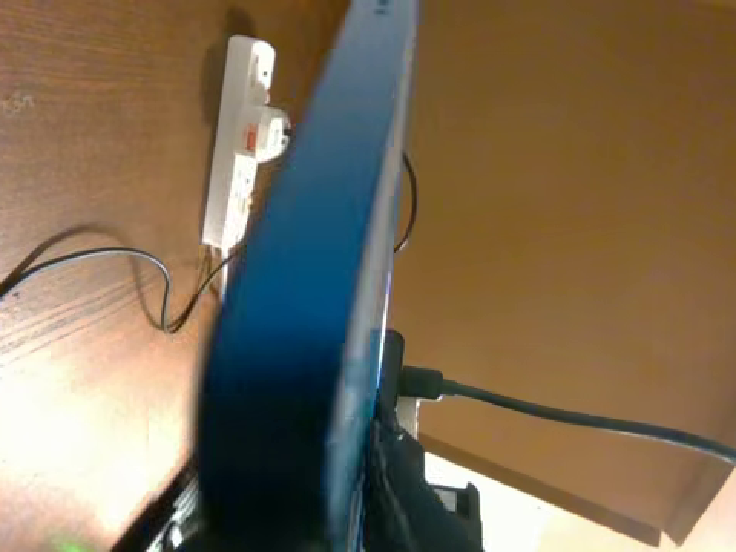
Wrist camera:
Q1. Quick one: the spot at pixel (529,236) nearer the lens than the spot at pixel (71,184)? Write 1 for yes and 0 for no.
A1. 0

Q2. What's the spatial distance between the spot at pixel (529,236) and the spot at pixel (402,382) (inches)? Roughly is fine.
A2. around 25 inches

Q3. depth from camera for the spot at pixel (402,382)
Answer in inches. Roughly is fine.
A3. around 9 inches

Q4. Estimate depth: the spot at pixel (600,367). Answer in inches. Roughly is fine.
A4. around 33 inches

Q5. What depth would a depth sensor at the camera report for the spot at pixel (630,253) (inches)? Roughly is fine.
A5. around 31 inches

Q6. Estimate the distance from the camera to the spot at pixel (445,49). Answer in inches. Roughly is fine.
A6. around 31 inches

